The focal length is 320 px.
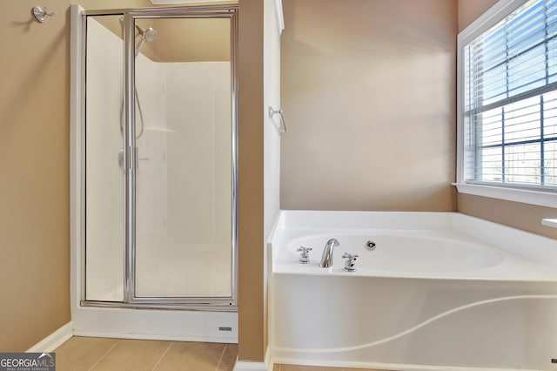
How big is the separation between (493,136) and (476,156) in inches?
8.7

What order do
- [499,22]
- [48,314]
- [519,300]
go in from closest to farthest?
[519,300]
[48,314]
[499,22]

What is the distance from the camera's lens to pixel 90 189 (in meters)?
1.98

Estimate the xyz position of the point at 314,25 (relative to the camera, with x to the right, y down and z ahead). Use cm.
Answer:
(30, -132, 261)

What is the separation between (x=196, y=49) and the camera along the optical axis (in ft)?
6.70

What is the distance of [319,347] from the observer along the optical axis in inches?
63.3

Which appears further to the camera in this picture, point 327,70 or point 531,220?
point 327,70

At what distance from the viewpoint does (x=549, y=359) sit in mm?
1444

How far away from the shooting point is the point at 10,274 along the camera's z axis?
152cm

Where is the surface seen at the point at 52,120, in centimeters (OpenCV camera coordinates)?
(-127, -36, 177)

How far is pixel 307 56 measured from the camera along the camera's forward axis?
2.62 metres

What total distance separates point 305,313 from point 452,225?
1581mm

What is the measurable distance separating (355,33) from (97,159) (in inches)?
85.2

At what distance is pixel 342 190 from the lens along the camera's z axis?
263cm

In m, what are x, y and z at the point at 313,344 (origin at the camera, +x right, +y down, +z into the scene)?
(0.18, 0.81, 1.61)

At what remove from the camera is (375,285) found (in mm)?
1552

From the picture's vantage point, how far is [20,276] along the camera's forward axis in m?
1.58

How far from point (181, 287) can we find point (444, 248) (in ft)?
6.02

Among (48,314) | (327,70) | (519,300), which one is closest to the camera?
(519,300)

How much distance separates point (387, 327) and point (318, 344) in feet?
1.16

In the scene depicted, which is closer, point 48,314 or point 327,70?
point 48,314

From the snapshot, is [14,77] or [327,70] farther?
[327,70]

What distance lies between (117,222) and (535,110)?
2593 millimetres
